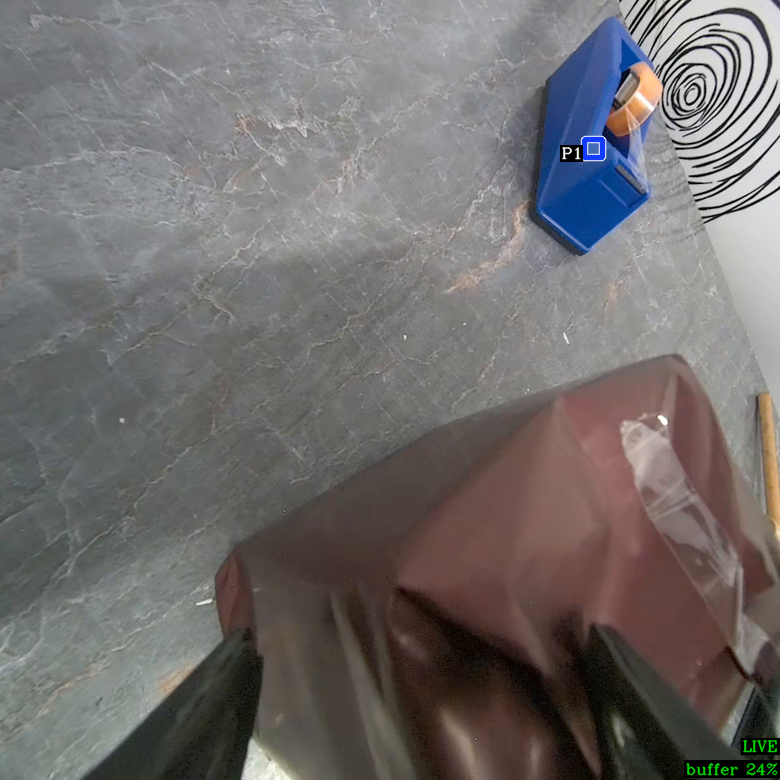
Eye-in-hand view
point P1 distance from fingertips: 0.323 m
